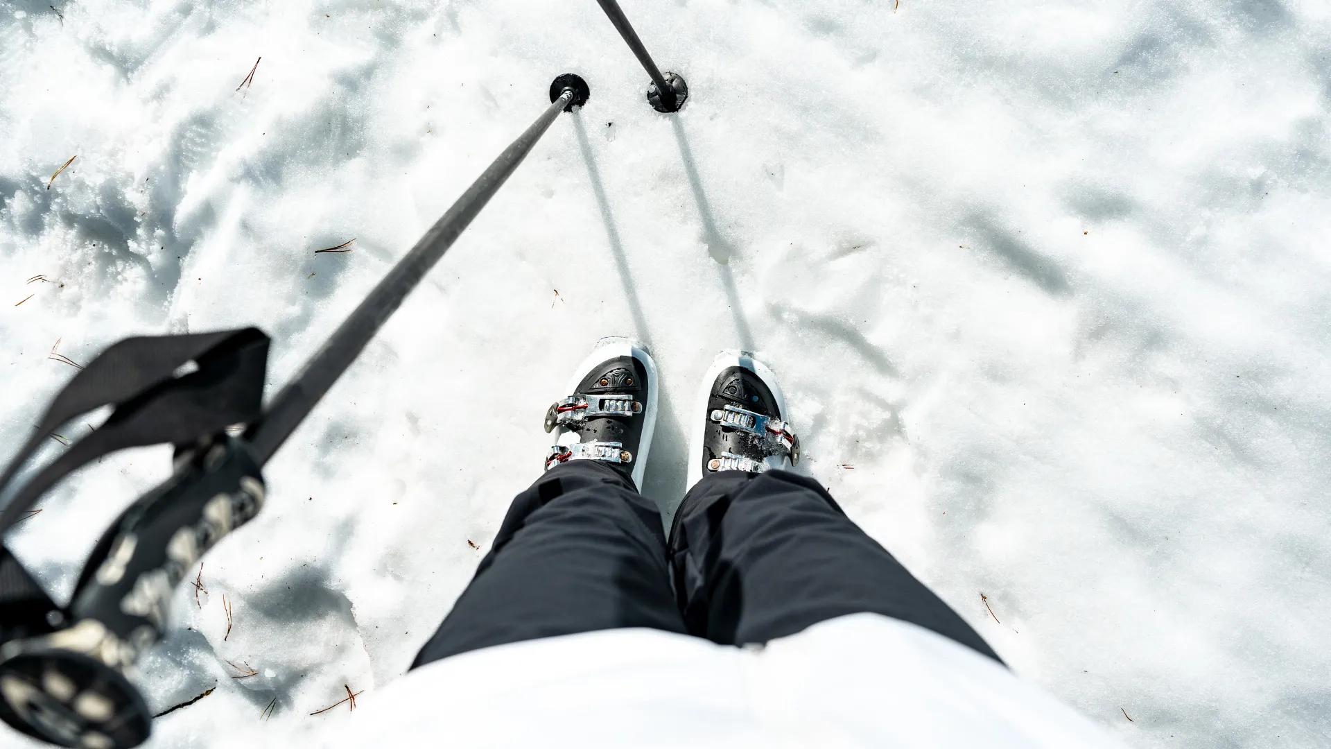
The distance from the camera to the ski boot seen at 607,409 comes out to 98.8 cm.
The surface at 1091,336 sits 95.6 cm from the camera.
The camera is separated from the surface at 816,89 by 100.4 cm.
The actual distance between the surface at 1091,336 and the ski boot seen at 607,409 is close to 60.0 cm.
The surface at 797,115 appears at a camera distance of 100.7 cm.
Measured from the camera, the surface at 984,388 is 96.8 cm away.
Measured in 3D, the distance from the surface at 984,388 to the surface at 816,89 is 43.3 cm.
